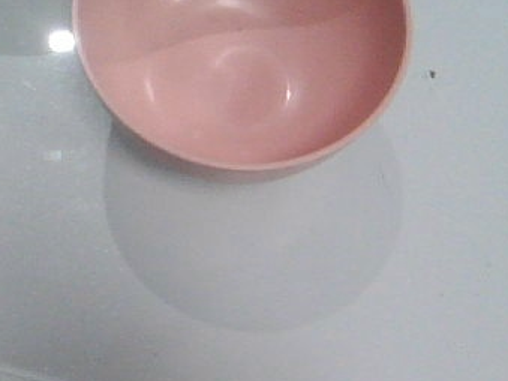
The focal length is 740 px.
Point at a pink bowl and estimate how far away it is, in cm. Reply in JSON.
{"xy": [246, 42], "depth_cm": 34.4}
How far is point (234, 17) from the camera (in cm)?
34.4
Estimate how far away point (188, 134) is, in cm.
32.7
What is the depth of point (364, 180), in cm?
34.0
